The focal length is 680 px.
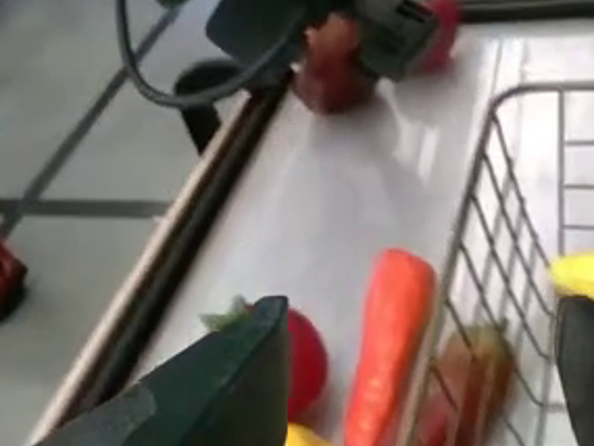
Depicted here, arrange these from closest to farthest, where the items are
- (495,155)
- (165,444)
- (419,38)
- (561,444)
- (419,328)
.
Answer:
(165,444)
(561,444)
(419,328)
(419,38)
(495,155)

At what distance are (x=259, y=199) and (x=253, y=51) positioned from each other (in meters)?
0.130

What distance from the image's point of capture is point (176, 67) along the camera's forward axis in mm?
2529

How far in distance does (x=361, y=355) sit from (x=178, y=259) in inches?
6.82

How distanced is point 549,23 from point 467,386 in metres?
0.389

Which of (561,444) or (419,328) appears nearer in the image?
(561,444)

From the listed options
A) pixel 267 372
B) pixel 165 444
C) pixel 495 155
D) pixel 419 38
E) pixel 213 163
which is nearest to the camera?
pixel 165 444

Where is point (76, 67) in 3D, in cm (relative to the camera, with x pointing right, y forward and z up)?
(-85.5, 271.8, 60.8)

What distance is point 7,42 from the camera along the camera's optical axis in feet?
10.000

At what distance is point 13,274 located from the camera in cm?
178.5

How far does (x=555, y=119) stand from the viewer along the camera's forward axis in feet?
1.617

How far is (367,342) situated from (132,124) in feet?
6.741

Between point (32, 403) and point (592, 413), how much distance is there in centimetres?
165.6

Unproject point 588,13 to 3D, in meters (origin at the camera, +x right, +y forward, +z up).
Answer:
(0.258, 0.570, 0.185)

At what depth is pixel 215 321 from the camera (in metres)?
0.356

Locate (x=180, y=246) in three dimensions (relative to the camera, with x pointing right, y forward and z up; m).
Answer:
(-0.082, 0.492, -0.017)

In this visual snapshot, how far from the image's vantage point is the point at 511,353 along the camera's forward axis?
0.355 m

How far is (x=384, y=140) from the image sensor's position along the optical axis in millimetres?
532

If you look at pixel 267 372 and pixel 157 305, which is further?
pixel 157 305

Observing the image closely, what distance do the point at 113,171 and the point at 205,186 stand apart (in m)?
1.685

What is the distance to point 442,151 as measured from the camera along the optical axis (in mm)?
505

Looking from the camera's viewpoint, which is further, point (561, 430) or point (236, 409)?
point (561, 430)

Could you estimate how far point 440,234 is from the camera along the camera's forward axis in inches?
17.61
